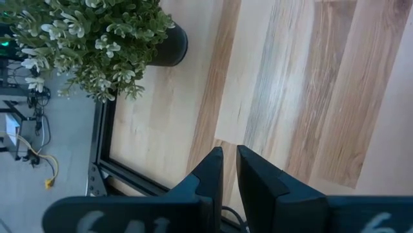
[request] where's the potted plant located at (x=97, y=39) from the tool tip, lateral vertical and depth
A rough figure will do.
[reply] Head 101 millimetres to the left, 59 millimetres up and 84 millimetres forward.
